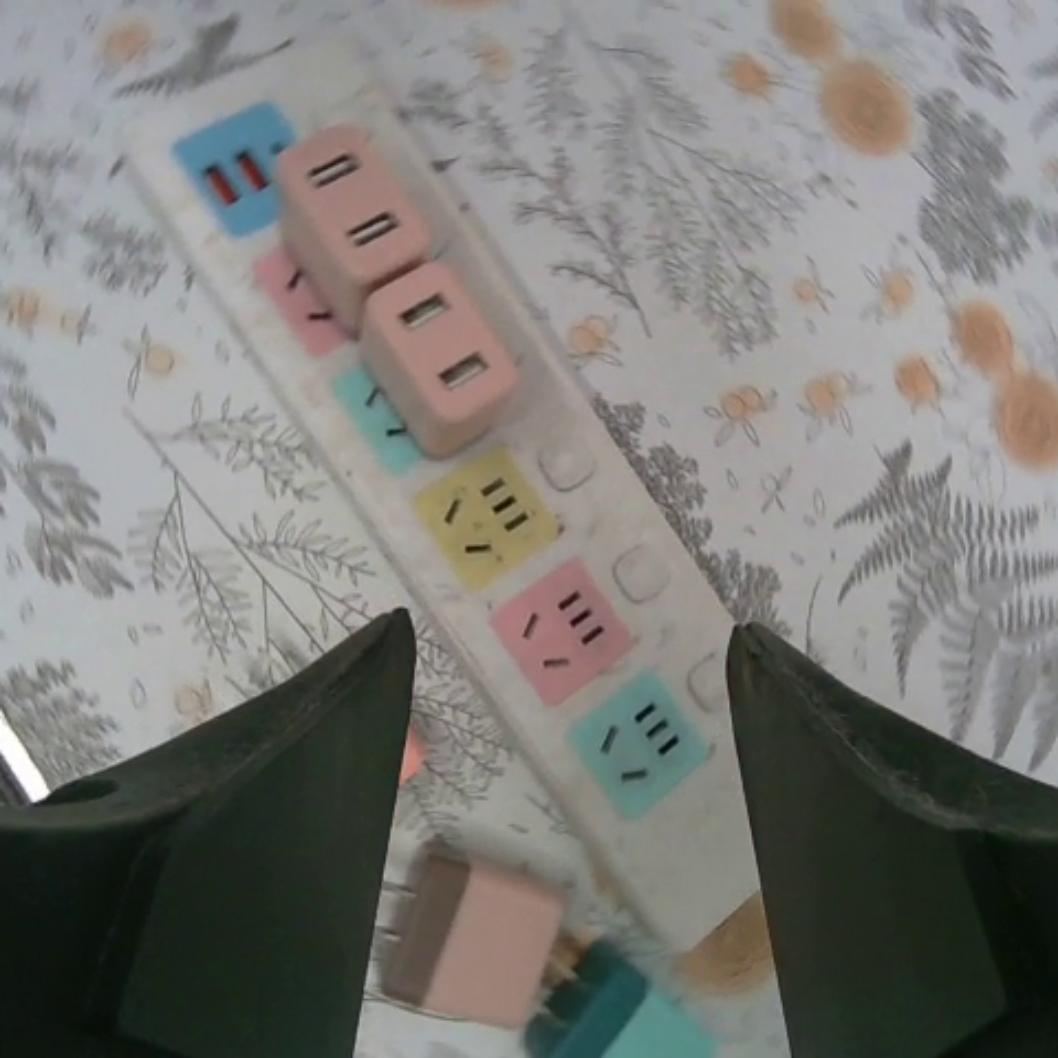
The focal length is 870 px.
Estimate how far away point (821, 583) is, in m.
0.323
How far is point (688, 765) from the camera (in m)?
0.269
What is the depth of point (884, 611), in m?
0.328
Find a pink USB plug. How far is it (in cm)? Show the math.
Location: (351, 225)
Edge pixels: (296, 143), (387, 281)
Size in pixels = √((387 − 296)² + (281 − 143)²) = 165 px
Real size ≈ 4.2 cm
Distance from the camera = focal length × real size ÷ size in pixels = 870 × 4.2 ÷ 165 = 22.1 cm
